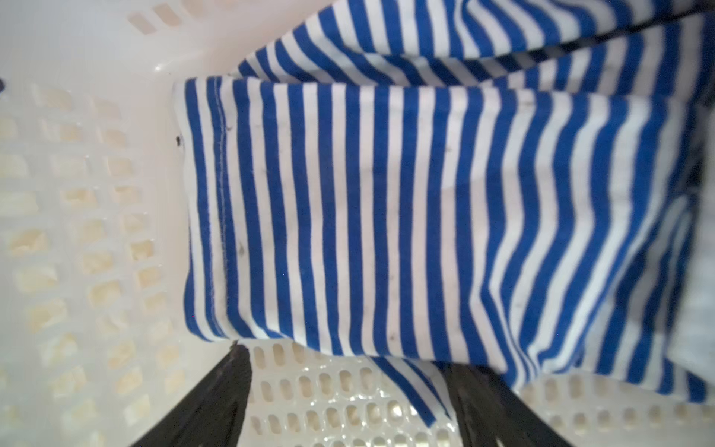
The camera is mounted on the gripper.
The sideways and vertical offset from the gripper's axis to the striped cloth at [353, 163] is 0.1 cm right and 6.2 cm up.
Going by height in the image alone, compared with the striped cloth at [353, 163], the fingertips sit lower.
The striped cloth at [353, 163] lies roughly 7.0 cm from the fingertips.
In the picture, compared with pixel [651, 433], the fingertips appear higher.
